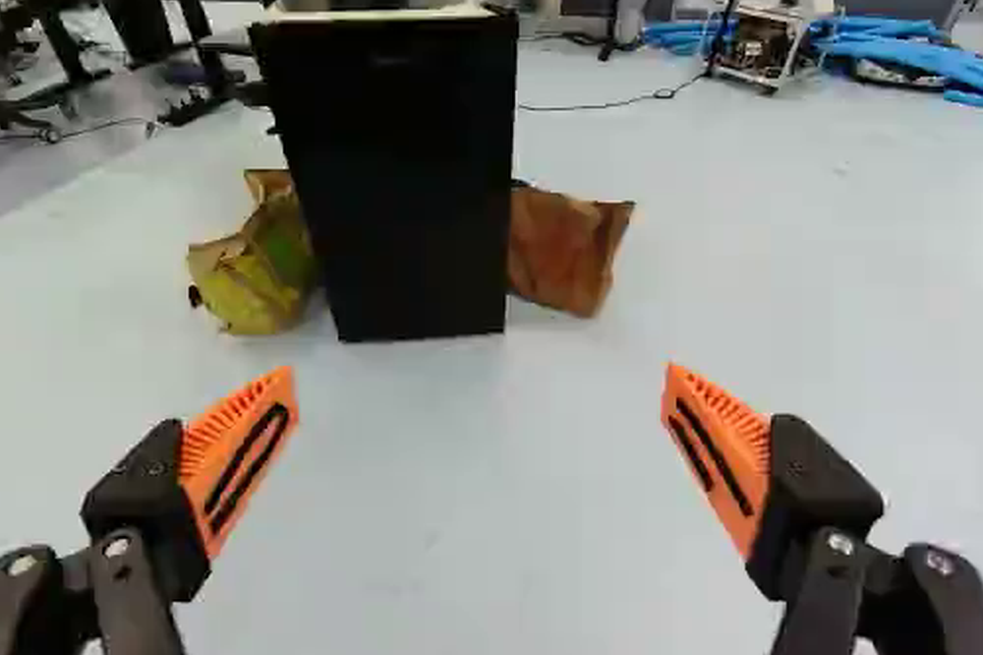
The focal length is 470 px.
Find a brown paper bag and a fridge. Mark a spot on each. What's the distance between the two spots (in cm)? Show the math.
Brown paper bag: pixel (569, 250), depth: about 132.1 cm
Fridge: pixel (400, 187), depth: about 99.0 cm
Gap in the image plane: about 43.8 cm
Depth gap = 132.1 - 99.0 = 33.1 cm
Distance = sqrt(gap in the image plane^2 + depth gap^2) = sqrt(43.8^2 + 33.1^2) = 54.9 cm
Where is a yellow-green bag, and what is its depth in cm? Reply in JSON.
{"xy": [262, 266], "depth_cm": 128.6}
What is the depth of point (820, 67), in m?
2.978
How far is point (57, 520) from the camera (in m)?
0.934
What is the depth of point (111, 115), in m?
2.541
